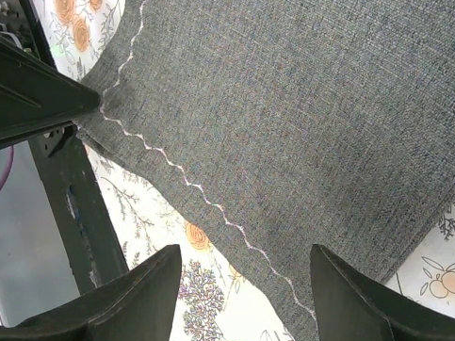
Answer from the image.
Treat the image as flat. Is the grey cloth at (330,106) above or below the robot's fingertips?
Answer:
Above
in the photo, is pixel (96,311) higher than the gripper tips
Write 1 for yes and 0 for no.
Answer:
0
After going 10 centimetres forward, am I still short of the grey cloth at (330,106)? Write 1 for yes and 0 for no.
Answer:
0
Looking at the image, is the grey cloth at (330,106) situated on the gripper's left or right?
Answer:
Right
